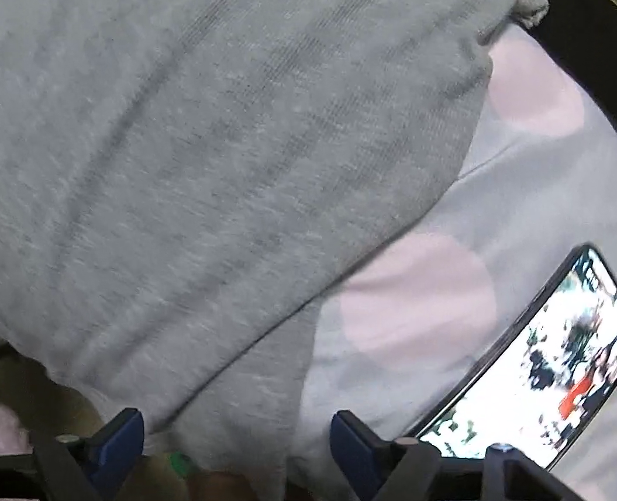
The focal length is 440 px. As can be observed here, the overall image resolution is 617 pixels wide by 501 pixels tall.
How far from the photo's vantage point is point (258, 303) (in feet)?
0.581

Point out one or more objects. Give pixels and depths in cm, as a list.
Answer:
- glowing rectangular phone screen [558, 366]: 18.9 cm

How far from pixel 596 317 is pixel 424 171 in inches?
4.81

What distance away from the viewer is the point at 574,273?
0.197 meters

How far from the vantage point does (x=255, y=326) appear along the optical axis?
0.575 feet

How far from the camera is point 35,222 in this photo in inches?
6.97

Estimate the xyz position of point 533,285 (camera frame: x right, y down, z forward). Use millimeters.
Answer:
(116, 14, 203)

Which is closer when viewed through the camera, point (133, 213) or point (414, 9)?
point (133, 213)

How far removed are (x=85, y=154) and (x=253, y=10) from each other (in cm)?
11.3

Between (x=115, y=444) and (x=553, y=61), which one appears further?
(x=553, y=61)

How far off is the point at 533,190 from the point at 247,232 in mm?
151

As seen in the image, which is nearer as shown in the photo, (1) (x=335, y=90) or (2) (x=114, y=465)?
(2) (x=114, y=465)

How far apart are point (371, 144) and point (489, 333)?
104 millimetres

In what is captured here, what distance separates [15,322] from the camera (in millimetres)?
180

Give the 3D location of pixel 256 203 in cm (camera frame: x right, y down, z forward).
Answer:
(-2.2, -2.0, 18.6)

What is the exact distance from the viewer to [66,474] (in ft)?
0.218

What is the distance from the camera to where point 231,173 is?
7.46 inches

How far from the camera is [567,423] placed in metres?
0.185
